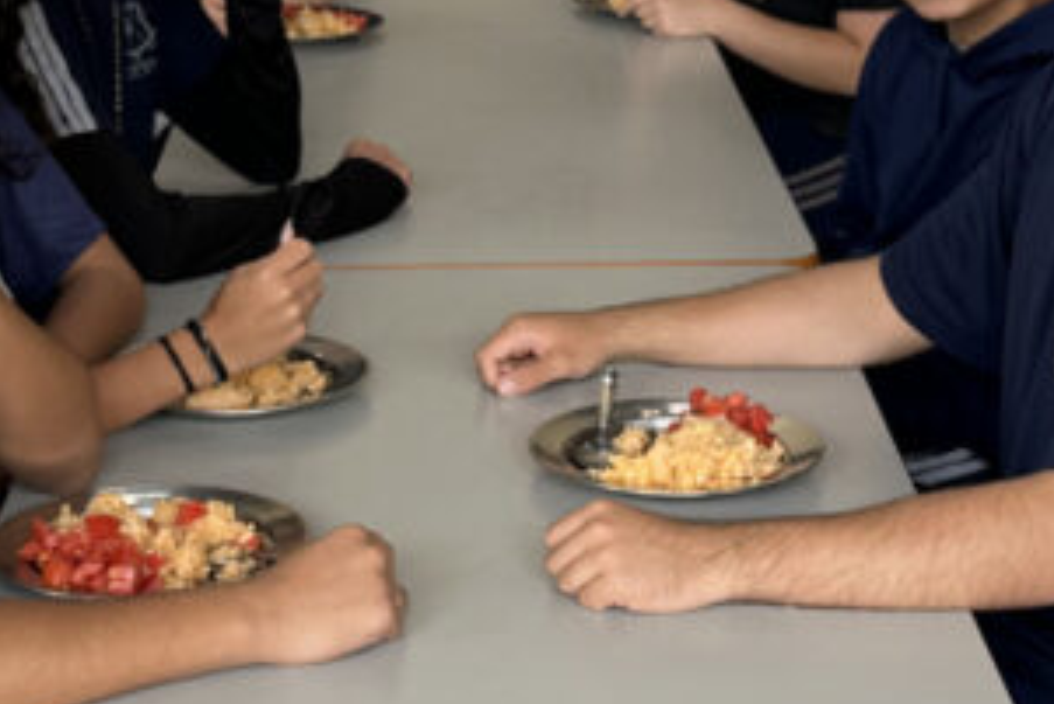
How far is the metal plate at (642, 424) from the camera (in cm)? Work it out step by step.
Endpoints: (534, 431), (814, 468)
True size ≈ 26.4 cm
Size in the image = √((814 − 534)² + (468 − 431)²) = 282 px
Focal length ≈ 2520 px
Depth = focal length × true size / size in the image = 2520 × 26.4 / 282 = 235.9 cm
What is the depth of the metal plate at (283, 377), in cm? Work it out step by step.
Endpoints: (201, 419), (352, 346)
True size ≈ 17.0 cm
Size in the image = √((352 − 201)² + (419 − 346)²) = 168 px
Depth = focal length × true size / size in the image = 2520 × 17.0 / 168 = 255.0 cm
